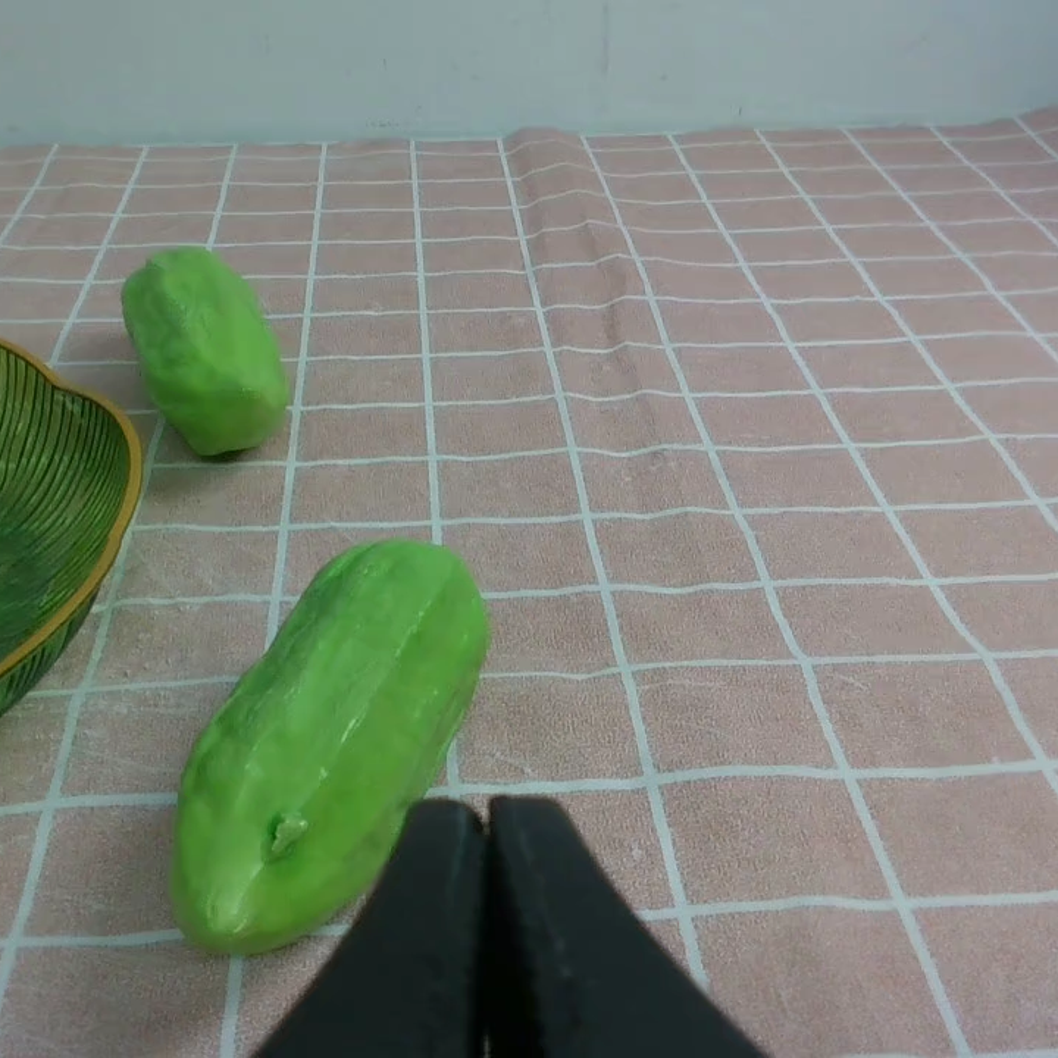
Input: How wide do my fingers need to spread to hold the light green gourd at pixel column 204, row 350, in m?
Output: Approx. 0.047m
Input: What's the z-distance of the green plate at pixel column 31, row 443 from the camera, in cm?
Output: Approx. 43.0cm
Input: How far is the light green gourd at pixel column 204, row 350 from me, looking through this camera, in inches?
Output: Approx. 17.1in
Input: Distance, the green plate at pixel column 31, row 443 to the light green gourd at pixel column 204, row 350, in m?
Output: Approx. 0.063m
